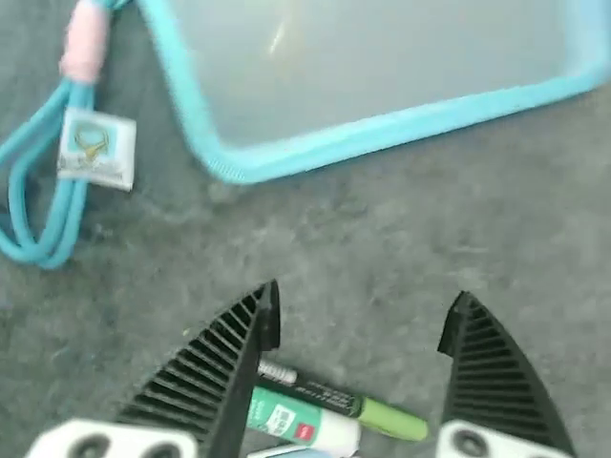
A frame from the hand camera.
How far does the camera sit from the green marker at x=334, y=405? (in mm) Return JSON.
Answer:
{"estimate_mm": 229}
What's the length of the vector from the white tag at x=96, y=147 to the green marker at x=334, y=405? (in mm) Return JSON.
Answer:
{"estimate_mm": 174}
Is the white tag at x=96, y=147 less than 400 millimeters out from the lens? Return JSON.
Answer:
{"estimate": true}
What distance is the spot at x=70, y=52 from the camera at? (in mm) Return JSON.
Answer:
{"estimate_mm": 190}
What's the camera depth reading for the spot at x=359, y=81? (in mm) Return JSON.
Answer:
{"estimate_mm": 218}
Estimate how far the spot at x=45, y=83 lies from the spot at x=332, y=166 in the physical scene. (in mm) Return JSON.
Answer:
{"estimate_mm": 138}
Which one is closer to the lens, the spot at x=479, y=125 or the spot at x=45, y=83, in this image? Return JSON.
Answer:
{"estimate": "spot at x=45, y=83"}
